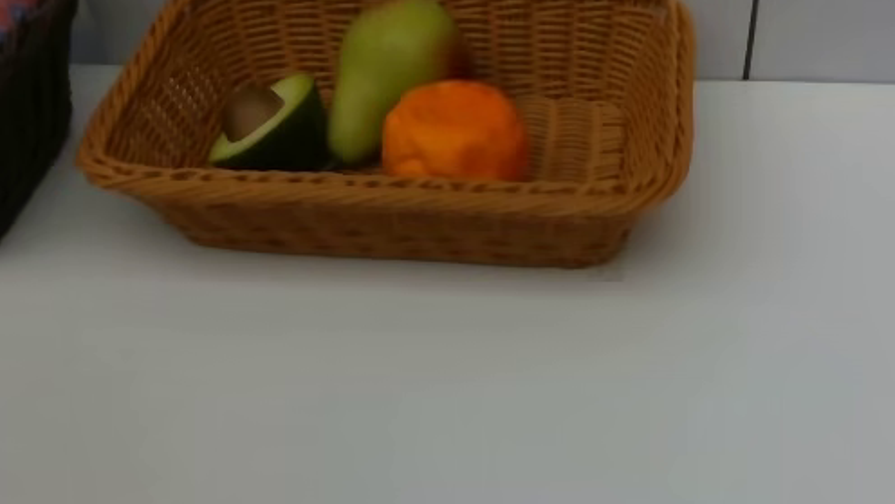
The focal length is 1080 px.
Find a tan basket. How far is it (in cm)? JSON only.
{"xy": [594, 60], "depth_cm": 63.0}
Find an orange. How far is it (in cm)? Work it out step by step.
Pixel: (457, 129)
Edges: (385, 126), (526, 131)
Size in pixels = √((526 - 385)² + (131 - 126)²) = 141 px
Actual size ≈ 7.1 cm
Depth = focal length · actual size / size in pixels = 1080 · 7.1 / 141 = 54.4 cm
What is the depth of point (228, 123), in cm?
57.6
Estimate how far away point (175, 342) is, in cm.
53.3
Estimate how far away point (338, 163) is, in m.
0.601
